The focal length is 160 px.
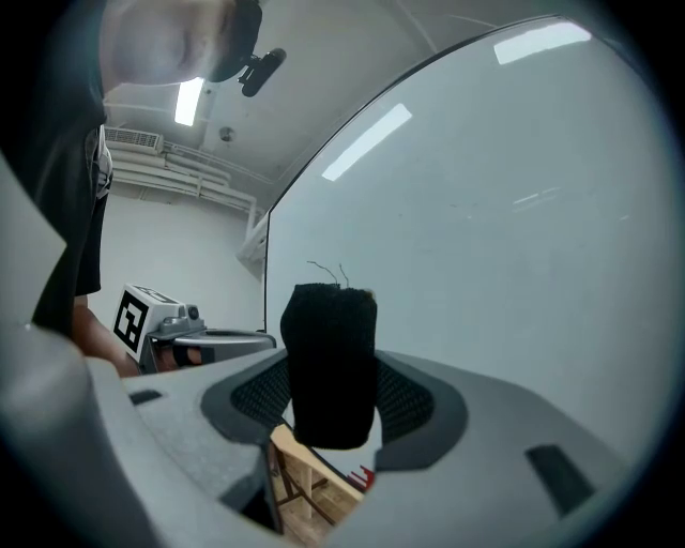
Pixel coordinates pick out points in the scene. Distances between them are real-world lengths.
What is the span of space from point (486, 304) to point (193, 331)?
1.154 ft

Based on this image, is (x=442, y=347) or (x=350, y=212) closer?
(x=442, y=347)

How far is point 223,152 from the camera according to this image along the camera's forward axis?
5.619 ft

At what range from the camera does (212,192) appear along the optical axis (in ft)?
5.764

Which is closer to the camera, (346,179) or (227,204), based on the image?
(346,179)

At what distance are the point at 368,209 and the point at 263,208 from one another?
266.5 centimetres

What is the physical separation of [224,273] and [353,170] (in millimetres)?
2354

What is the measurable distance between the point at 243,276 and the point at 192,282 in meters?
0.714

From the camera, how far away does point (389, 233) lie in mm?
251

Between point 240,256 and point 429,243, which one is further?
point 240,256

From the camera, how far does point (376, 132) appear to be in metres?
0.285

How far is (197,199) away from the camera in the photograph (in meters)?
1.837

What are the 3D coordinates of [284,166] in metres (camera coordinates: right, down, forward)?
(-0.874, -1.670, 2.215)

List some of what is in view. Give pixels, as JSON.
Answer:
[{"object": "board", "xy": [515, 213]}]

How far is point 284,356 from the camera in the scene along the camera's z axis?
0.083m

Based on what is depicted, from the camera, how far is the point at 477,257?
155 millimetres

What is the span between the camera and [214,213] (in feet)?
6.584

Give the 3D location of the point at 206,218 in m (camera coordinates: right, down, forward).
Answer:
(-1.958, -0.783, 1.913)
